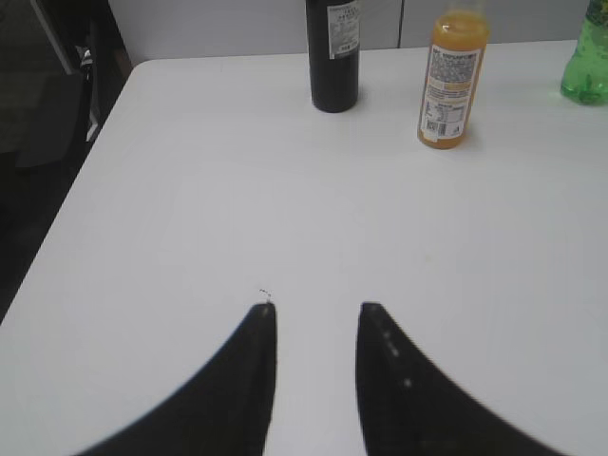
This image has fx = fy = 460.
fingertips → the juice bottle at (461,32) ... 37.9 cm
the wine bottle at (332,19) fingertip range ... 43.5 cm
